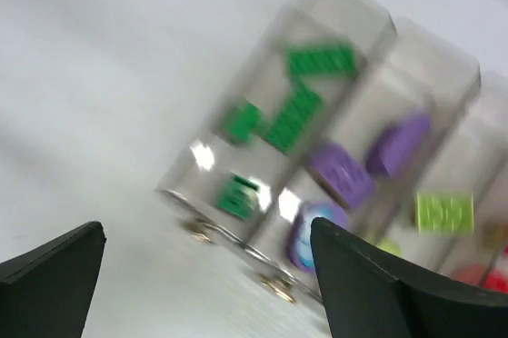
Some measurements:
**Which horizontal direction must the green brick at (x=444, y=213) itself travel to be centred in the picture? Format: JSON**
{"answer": "left"}

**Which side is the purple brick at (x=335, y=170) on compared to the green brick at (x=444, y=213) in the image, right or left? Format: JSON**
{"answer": "left"}

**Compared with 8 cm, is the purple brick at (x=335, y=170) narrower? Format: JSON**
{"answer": true}

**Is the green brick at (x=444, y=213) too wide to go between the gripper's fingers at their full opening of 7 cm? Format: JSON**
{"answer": false}

